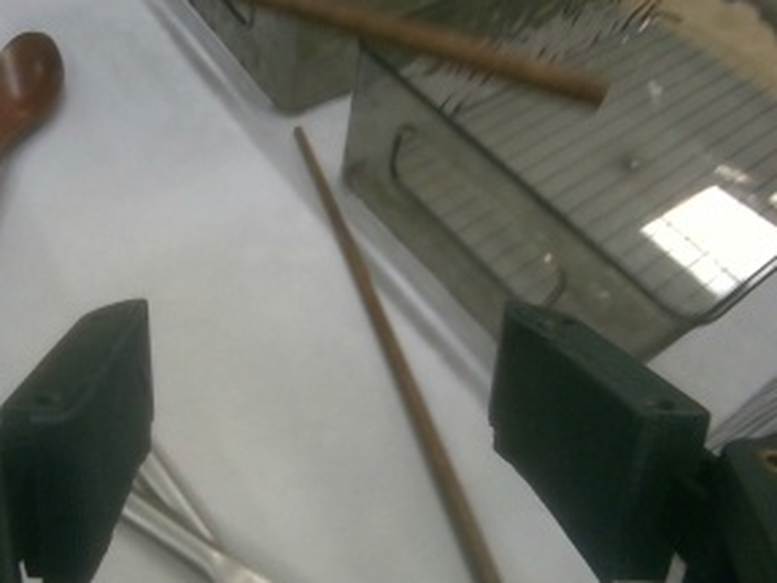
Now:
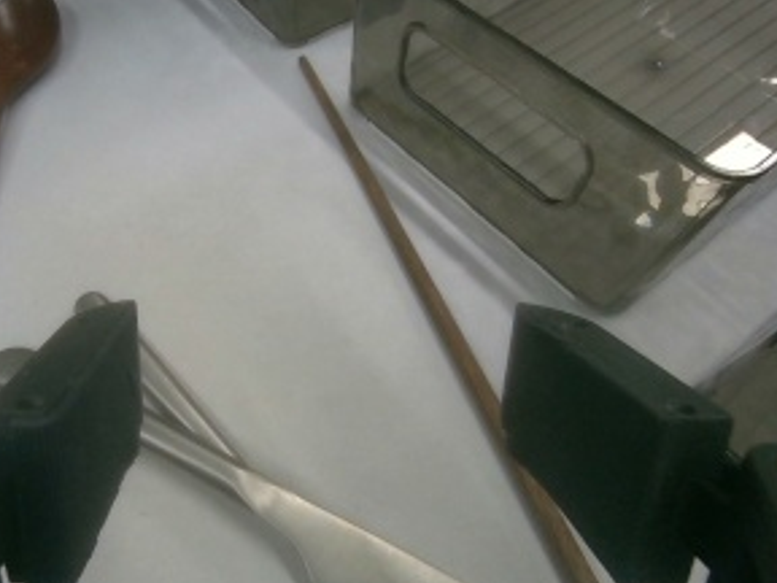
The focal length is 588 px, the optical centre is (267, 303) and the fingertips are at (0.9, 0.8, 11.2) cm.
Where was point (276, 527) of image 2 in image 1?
out of view
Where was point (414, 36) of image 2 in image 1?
[406, 134]
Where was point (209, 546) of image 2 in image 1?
out of view
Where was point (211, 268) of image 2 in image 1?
[199, 339]
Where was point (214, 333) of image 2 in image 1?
[199, 407]
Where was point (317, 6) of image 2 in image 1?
[315, 79]
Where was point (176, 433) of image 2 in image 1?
[158, 511]
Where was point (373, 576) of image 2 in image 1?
out of view
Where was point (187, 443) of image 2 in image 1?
[167, 523]
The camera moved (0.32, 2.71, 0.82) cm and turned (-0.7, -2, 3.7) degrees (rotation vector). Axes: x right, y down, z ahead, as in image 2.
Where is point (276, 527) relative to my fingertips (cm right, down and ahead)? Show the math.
Same point in image 1: out of view, so can't triangulate
Depth ≈ 17.1 cm
Right of the camera = (x - centre x) · depth / focal length = (276 - 267) · 17.1 / 588 = 0.3 cm
Down from the camera = (y - centre y) · depth / focal length = (527 - 303) · 17.1 / 588 = 6.5 cm
From the fingertips = (right, down, depth) - fingertips = (0.3, 6.5, 17.1) - (0.9, 0.8, 11.2) = (-0.6, 5.7, 5.9) cm
If I closed now, would that point be between the fingertips? no
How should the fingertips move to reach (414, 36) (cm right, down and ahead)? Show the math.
Same point in image 1: (406, 134)
Lens distortion: small
With the camera's turn undone = (406, 134) rotated by (0.7, 2, -3.7) degrees = (417, 115)
Parallax in y = 115 - 36 = 79 px
Pixels from centre = 115 - 303 = -188 px
Depth = (focal length · move down - pixels from centre · move ahead) / parallax = (588 · 2.71 - (-188) · 0.82) / 79 = (1593.48 - (-154.16)) / 79 = 1747.64 / 79 = 22.1 cm
Right of the camera = (x - centre x) · depth / focal length = (414 - 267) · 22.1 / 588 = 5.5 cm
Down from the camera = (y - centre y) · depth / focal length = (36 - 303) · 22.1 / 588 = -10.0 cm
From the fingertips = (right, down, depth) - fingertips = (5.5, -10.0, 22.1) - (0.9, 0.8, 11.2) = (4.6, -10.8, 10.9) cm
If I closed now, would that point be between the fingertips? no
